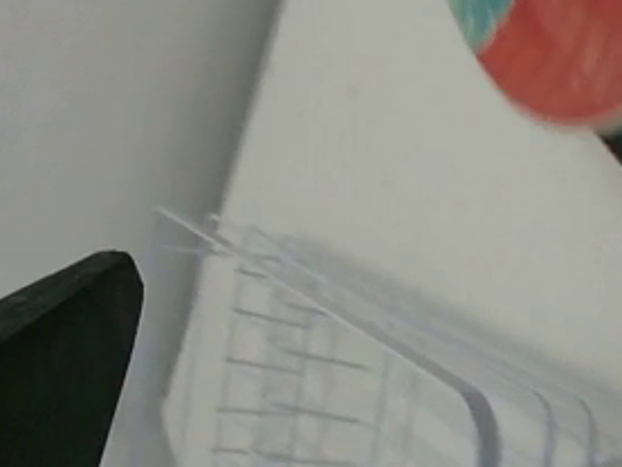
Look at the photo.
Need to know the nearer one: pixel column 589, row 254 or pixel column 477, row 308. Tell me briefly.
Going with pixel column 589, row 254.

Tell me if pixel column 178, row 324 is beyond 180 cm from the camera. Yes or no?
No.

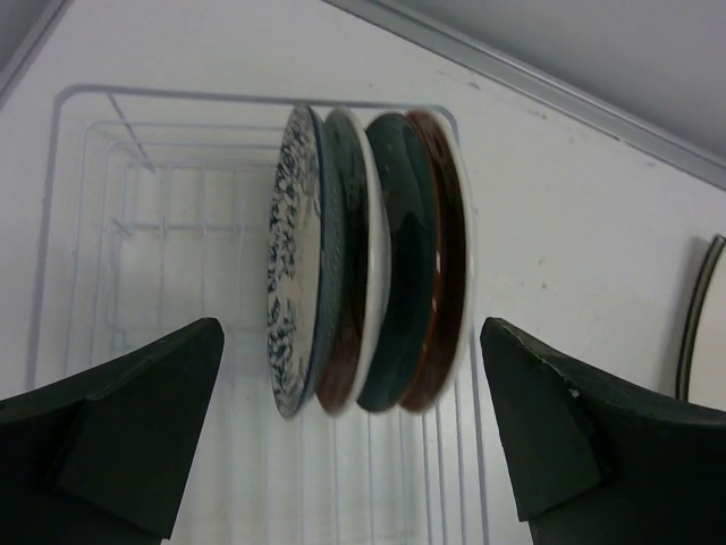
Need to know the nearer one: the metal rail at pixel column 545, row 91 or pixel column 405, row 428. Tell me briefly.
Going with pixel column 405, row 428.

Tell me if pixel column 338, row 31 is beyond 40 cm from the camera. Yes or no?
Yes.

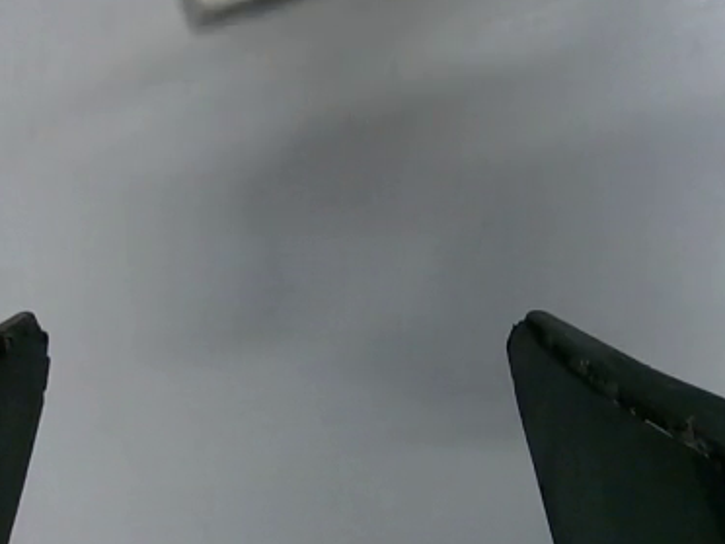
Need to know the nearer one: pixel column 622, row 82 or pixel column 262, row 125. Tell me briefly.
Going with pixel column 622, row 82.

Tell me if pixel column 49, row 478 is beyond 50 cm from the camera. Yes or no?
No.

